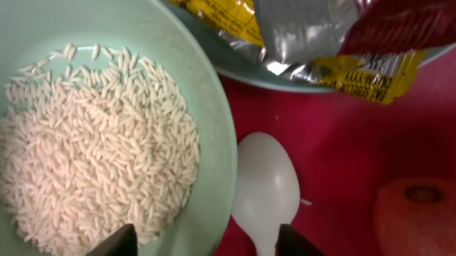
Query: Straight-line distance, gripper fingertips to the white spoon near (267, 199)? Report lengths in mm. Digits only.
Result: 40
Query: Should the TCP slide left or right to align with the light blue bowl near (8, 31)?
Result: left
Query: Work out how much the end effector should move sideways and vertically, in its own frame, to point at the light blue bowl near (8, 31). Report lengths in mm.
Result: left: 71, up: 68
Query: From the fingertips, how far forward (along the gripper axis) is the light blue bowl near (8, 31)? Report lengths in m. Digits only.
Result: 0.030
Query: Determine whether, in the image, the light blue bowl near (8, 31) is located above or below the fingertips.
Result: above
